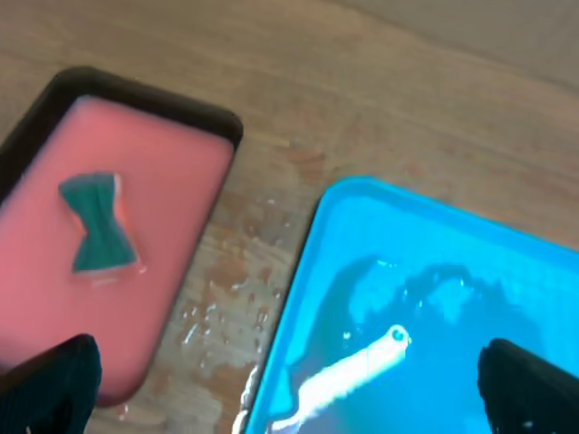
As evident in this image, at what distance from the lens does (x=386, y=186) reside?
1.298ft

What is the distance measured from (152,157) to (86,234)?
9.6 cm

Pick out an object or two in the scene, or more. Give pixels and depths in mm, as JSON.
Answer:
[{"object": "green sponge", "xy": [98, 223], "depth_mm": 332}]

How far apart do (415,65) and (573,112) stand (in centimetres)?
22.1

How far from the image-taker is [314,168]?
411 mm

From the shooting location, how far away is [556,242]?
41.7cm

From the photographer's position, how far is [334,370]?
32.4 cm

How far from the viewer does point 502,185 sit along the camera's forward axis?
1.443ft

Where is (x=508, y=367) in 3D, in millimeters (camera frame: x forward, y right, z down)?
(84, 47, 32)

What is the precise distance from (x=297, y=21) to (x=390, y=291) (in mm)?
364

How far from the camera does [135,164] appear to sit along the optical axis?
376mm

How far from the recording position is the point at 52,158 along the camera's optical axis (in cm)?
36.3

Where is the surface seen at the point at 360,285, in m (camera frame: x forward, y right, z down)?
(0.359, 0.065, 0.062)

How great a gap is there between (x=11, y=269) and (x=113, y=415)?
0.474 feet

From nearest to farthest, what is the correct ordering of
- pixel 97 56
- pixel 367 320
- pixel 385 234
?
pixel 367 320
pixel 385 234
pixel 97 56

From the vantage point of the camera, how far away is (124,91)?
15.28 inches

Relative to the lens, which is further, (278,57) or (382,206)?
(278,57)

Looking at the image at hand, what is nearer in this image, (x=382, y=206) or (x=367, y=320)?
(x=367, y=320)
